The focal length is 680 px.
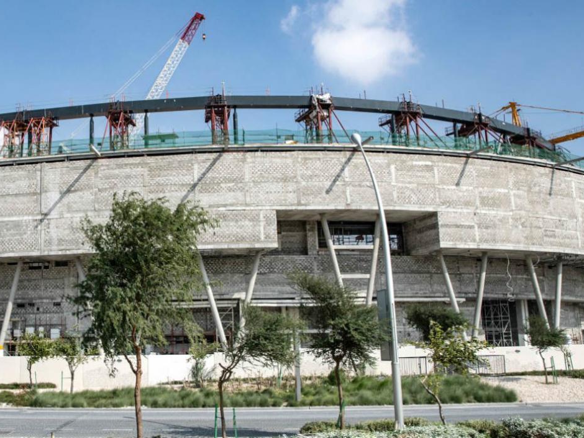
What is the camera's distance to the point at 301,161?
144ft

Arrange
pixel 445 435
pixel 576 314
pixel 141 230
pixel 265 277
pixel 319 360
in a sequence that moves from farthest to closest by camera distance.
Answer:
pixel 576 314 → pixel 265 277 → pixel 319 360 → pixel 141 230 → pixel 445 435

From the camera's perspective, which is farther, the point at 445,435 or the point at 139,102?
the point at 139,102

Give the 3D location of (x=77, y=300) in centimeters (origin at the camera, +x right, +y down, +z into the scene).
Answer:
(-580, 220, 1819)

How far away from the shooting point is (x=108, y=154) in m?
44.6

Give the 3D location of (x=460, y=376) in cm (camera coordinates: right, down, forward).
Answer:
(831, 778, 3405)

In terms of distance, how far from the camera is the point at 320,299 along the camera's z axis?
2276cm

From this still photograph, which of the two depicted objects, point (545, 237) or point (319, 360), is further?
point (545, 237)

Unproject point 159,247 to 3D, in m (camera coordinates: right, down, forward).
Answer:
(-3.56, 0.77, 18.24)

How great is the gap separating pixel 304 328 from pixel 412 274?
2698 centimetres

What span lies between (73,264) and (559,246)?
34050 millimetres

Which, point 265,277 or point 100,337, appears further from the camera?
point 265,277

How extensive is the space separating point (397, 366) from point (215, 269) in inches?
1156

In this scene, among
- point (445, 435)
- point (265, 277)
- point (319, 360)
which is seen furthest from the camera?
point (265, 277)

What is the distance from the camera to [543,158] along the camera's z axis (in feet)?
171

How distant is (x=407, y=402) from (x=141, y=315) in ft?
48.0

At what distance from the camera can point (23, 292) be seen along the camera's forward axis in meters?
47.2

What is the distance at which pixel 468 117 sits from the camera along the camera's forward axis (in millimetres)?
53553

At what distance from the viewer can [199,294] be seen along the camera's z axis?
44647 mm

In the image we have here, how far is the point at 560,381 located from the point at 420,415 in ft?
50.9

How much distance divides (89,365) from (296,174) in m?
17.4

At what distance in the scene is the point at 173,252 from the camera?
720 inches

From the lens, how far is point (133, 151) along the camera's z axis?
44.5 m
